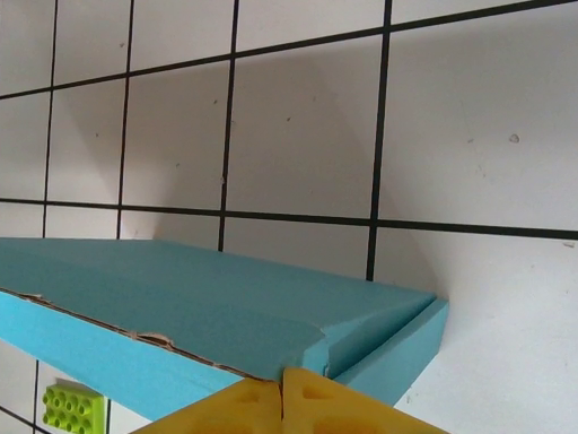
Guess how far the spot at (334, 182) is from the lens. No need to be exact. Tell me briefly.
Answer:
Measured from the camera, the spot at (334, 182) is 10 in away.
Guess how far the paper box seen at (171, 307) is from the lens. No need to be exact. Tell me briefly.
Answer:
Measured from the camera, the paper box seen at (171, 307) is 5 in away.
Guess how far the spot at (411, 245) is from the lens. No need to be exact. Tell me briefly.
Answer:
Measured from the camera, the spot at (411, 245) is 9 in away.
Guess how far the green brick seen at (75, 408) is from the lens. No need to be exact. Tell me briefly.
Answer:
Measured from the camera, the green brick seen at (75, 408) is 13 in away.
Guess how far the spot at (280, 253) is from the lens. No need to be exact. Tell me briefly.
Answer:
Measured from the camera, the spot at (280, 253) is 10 in away.
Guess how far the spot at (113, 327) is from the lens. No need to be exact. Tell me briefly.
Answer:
Measured from the camera, the spot at (113, 327) is 5 in away.
